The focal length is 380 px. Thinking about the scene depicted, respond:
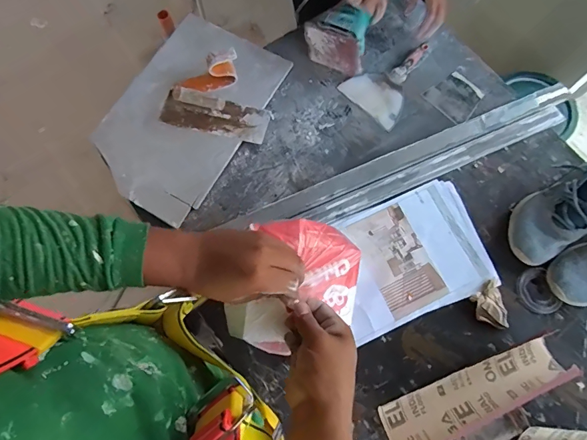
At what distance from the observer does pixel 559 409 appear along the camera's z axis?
25.36 inches

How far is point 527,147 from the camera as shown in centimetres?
77.2

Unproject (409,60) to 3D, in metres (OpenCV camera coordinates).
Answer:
(0.243, -0.333, 0.802)

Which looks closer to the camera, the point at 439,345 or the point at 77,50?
the point at 439,345

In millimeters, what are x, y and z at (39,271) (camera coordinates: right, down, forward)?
(-235, 48, 356)

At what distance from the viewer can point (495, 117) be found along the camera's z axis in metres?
0.773

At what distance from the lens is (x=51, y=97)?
1.652 metres

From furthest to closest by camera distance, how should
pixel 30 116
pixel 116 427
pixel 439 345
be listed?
pixel 30 116
pixel 439 345
pixel 116 427

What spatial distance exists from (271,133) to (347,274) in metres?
0.375

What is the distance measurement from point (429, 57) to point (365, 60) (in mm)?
136

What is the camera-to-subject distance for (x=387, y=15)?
34.02 inches

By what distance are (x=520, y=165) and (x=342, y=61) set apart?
0.411 m

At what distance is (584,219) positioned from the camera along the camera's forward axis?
25.46 inches

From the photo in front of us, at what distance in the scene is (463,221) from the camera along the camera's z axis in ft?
2.372

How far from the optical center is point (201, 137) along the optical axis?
2.531 feet

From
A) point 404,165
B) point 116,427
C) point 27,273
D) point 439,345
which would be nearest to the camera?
point 116,427

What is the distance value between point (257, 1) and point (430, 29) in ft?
3.648

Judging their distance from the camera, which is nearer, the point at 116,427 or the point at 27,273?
the point at 116,427

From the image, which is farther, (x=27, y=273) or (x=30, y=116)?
(x=30, y=116)

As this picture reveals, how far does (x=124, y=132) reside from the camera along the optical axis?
2.525 feet

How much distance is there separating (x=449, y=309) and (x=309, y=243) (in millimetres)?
335

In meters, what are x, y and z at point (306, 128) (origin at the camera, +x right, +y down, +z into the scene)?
(0.027, -0.187, 0.784)

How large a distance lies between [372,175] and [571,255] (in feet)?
1.229
